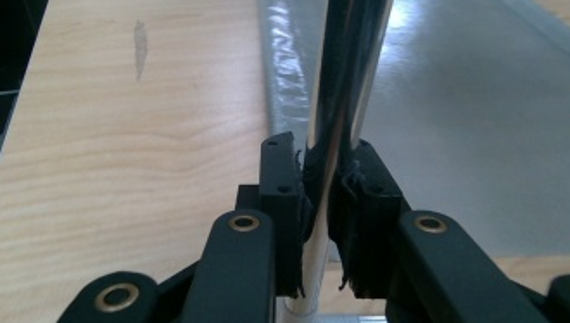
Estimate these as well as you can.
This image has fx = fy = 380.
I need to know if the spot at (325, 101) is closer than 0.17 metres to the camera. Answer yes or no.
yes
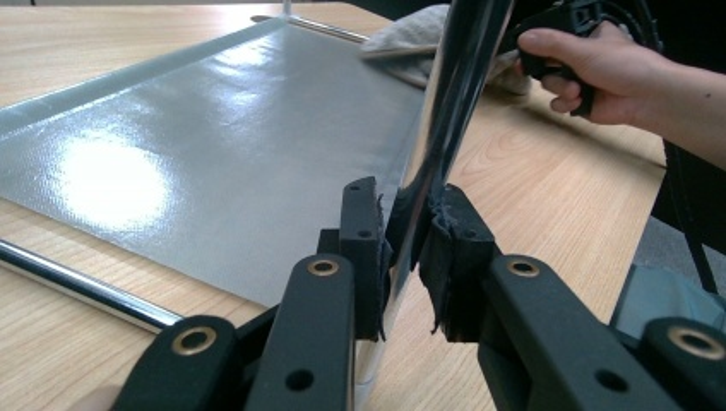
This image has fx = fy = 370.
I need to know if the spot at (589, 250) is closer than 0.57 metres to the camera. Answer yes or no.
yes
